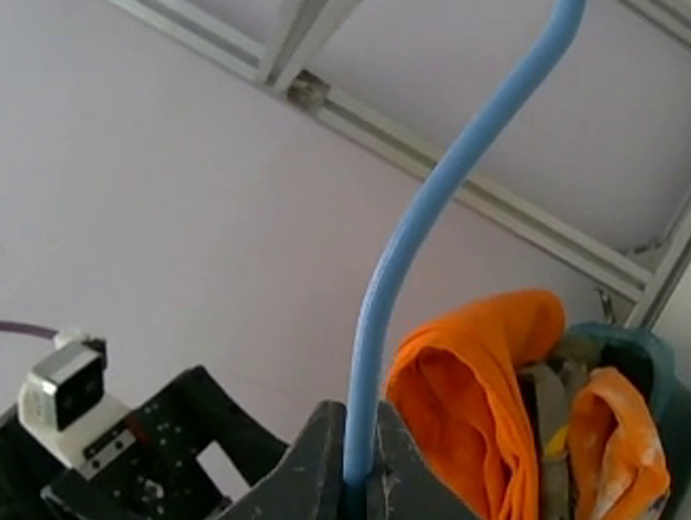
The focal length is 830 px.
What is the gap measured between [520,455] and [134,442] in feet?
0.887

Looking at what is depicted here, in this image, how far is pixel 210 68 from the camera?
2.810 feet

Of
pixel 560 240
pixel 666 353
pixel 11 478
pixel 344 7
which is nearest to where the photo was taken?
pixel 344 7

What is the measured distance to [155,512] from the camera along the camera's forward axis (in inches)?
20.55

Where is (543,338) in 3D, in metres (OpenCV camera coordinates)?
(0.178, 0.070, 0.736)

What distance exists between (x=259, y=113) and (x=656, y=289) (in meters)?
0.463

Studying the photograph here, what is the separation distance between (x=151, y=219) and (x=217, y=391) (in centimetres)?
35.8

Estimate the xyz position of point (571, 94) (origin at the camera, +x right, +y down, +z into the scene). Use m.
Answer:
(0.251, -0.183, 0.921)

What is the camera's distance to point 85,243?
863mm

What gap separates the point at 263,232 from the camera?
0.885 m

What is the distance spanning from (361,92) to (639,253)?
1.162 ft

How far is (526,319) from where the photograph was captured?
0.716 m

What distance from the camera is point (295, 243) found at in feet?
2.924

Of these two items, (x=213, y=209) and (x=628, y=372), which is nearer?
(x=628, y=372)

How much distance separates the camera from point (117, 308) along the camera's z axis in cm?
87.6

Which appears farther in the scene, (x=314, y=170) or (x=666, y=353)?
(x=314, y=170)

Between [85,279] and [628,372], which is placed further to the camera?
[85,279]

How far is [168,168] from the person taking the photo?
0.864 meters

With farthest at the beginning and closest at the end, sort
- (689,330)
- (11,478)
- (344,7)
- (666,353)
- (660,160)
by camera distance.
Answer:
1. (660,160)
2. (689,330)
3. (666,353)
4. (11,478)
5. (344,7)

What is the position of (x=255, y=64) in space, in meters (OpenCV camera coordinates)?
(-0.088, -0.190, 0.827)

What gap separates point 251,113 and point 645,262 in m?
0.456

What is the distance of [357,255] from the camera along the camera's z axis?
0.902 metres

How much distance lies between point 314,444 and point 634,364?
0.667 metres
